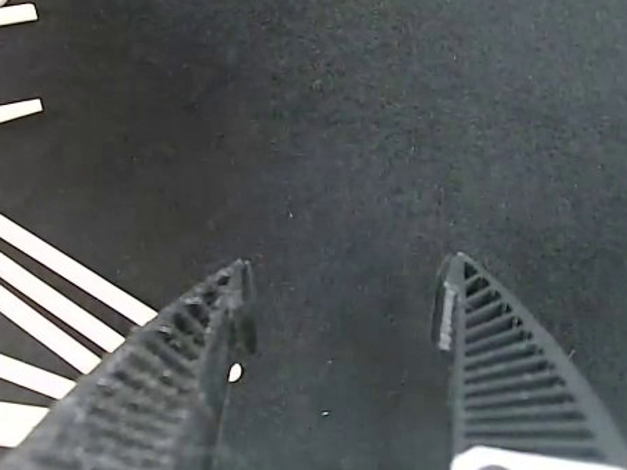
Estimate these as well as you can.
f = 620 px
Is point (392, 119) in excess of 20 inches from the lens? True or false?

False.

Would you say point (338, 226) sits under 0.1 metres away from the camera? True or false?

False.

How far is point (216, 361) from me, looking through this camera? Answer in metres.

Around 0.111 metres.

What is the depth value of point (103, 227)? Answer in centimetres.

Around 20.3 centimetres.

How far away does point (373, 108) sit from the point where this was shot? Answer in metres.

Around 0.227 metres.

